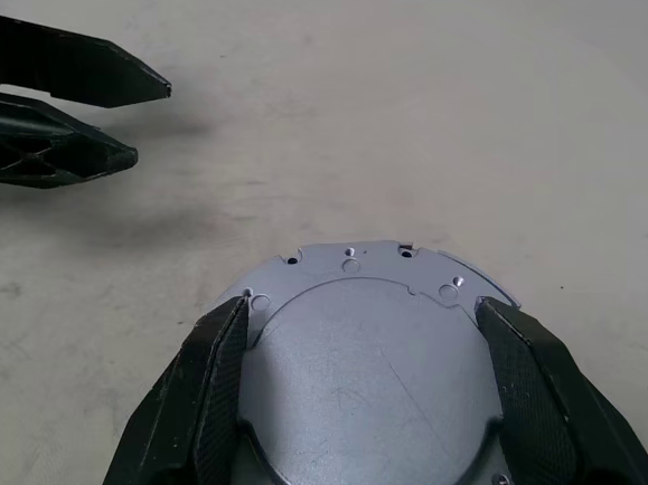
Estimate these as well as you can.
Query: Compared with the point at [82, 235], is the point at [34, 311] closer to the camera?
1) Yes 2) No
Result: 1)
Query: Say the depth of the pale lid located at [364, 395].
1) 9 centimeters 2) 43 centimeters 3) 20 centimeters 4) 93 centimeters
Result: 1)
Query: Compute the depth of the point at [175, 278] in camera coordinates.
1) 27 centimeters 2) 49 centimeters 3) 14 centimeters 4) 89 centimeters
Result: 3)
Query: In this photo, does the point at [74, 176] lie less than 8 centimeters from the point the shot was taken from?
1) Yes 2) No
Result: 2)
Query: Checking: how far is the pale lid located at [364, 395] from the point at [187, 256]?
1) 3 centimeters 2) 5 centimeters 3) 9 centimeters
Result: 3)
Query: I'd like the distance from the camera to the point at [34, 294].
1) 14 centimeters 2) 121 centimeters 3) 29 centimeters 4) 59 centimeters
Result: 1)
